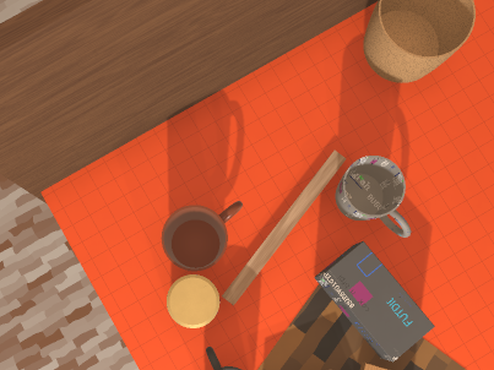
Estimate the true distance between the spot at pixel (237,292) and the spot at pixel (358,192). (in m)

0.22

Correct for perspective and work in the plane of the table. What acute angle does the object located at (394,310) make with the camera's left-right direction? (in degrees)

51

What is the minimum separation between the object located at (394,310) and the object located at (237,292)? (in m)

0.06

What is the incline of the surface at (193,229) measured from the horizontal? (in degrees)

0

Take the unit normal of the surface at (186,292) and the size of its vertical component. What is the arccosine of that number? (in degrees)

0

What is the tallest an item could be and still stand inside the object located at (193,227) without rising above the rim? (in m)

0.10

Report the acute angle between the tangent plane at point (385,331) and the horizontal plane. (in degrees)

0

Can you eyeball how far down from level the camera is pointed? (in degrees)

81

